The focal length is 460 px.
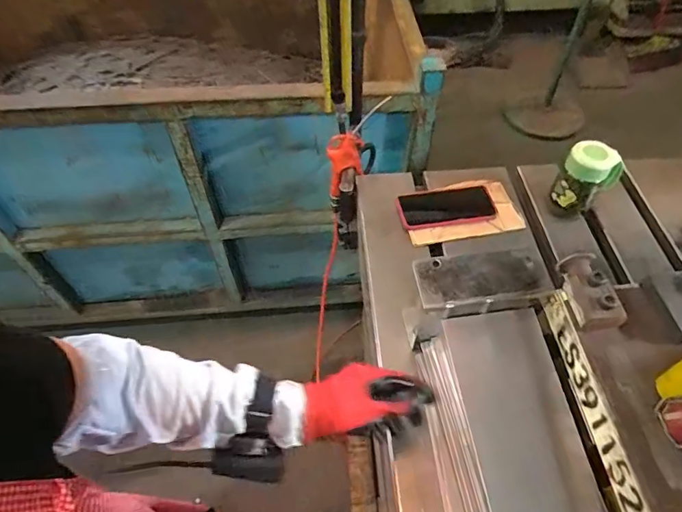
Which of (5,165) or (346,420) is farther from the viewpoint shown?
(5,165)

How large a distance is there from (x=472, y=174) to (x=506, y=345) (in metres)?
0.387

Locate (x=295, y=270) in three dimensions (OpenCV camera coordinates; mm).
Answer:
(-160, 49, 1628)

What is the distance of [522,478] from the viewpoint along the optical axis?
23.00 inches

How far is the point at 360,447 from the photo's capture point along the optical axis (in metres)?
1.292

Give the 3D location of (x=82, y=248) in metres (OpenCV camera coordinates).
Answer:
(-0.780, -0.022, 1.397)

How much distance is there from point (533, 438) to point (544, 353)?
109mm

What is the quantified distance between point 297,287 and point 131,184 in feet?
2.314

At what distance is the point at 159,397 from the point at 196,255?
108.2 centimetres

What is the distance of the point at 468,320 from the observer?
59.1cm

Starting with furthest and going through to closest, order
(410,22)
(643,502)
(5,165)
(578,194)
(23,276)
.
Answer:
(23,276)
(410,22)
(5,165)
(578,194)
(643,502)

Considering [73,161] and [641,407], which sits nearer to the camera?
[641,407]

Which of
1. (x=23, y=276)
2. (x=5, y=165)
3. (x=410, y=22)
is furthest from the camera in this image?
(x=23, y=276)

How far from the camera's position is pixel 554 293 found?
1.879 ft

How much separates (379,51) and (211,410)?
121.2 centimetres

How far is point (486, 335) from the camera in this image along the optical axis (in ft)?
1.951

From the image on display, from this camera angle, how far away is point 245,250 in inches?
56.95

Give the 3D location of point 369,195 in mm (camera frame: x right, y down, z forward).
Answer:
(52, -110, 844)

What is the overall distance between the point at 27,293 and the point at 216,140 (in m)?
0.949

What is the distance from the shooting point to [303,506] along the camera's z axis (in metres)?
1.260

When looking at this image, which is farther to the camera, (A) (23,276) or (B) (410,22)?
(A) (23,276)

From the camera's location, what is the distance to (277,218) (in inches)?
53.82

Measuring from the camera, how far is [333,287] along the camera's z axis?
1792mm
